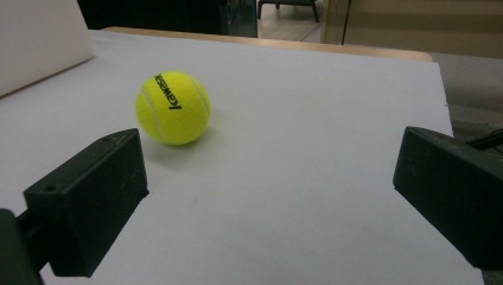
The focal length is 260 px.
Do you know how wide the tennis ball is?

0.063m

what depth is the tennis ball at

0.209m

